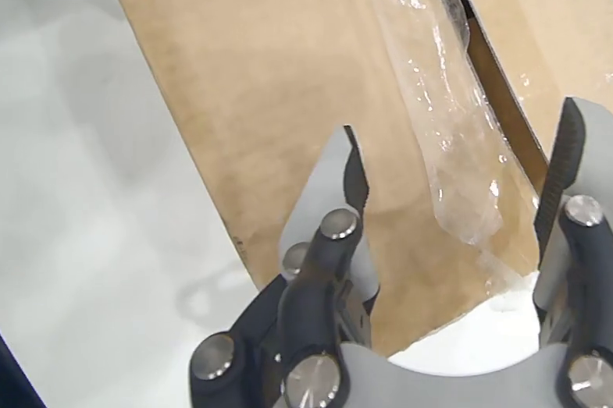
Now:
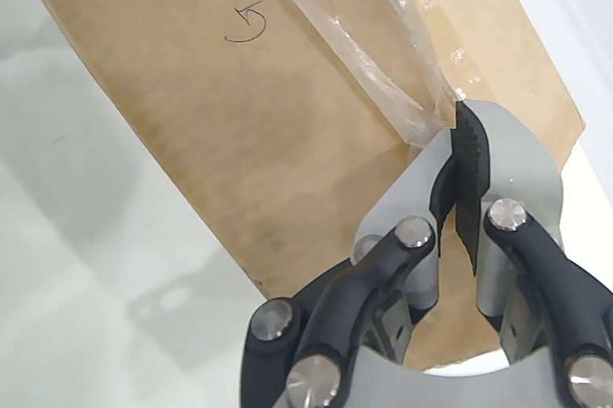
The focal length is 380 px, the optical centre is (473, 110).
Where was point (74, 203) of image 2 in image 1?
[123, 145]
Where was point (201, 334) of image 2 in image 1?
[240, 294]
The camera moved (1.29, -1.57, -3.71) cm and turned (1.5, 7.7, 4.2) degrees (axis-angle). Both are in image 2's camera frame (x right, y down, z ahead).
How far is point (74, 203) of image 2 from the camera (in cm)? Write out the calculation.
Same point in image 1: (123, 145)
Lens distortion: too large to triangulate
Estimated depth ≈ 25.0 cm
